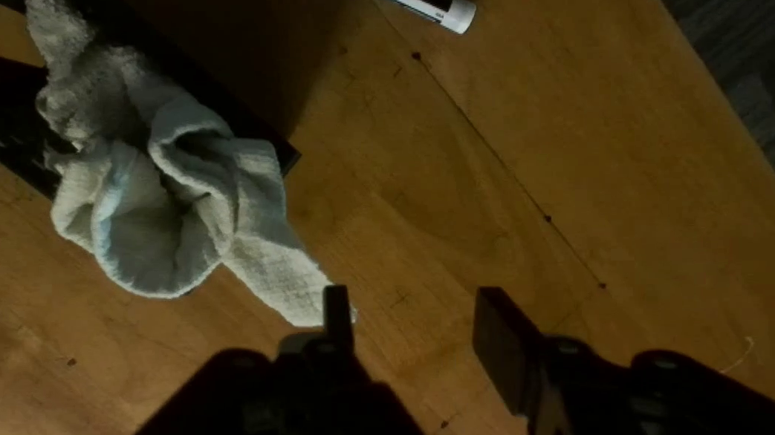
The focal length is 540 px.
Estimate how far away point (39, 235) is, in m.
0.350
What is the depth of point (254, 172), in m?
0.205
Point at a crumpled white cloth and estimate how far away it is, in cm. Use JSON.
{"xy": [157, 220], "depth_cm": 23.0}
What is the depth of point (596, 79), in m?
0.362
